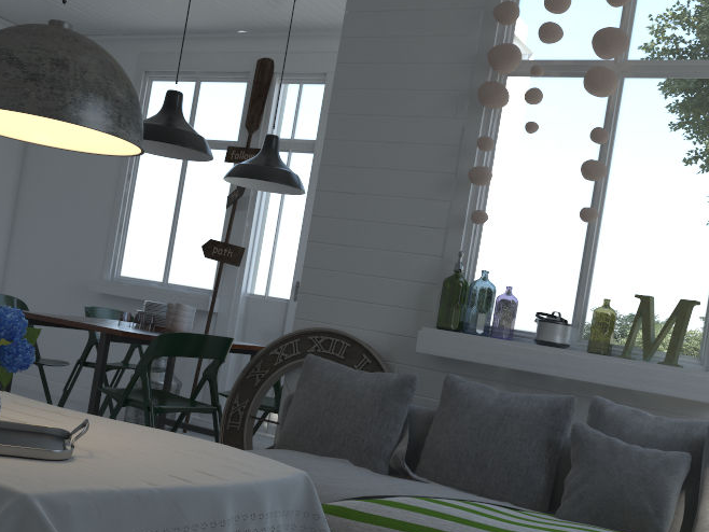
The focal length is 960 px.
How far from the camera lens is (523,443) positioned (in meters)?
4.12

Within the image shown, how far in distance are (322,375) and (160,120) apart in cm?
249

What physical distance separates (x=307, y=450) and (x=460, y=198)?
1551 mm

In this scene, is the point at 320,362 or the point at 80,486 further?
the point at 320,362

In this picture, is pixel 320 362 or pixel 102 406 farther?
pixel 102 406

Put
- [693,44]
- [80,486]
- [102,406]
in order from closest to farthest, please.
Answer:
[80,486] < [693,44] < [102,406]

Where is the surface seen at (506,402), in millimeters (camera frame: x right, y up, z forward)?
(686, -614, 4285)

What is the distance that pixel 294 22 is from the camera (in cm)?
833

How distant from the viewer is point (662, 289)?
454 centimetres

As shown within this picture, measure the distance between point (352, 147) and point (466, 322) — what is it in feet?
16.6

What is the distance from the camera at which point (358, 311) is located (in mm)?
5244

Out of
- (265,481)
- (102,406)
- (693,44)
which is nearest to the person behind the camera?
(265,481)

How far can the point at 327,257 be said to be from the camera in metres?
5.39

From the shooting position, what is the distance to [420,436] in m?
4.43

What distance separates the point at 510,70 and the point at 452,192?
0.68m

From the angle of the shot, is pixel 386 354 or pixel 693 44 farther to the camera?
pixel 386 354

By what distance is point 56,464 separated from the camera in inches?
92.0

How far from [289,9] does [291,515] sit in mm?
5919

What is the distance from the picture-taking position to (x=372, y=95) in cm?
538

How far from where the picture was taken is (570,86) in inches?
193

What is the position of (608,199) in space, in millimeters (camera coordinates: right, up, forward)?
(1243, 323, 4727)

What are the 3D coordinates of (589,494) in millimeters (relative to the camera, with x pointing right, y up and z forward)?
(942, -916, 3799)

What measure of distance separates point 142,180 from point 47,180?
1249mm
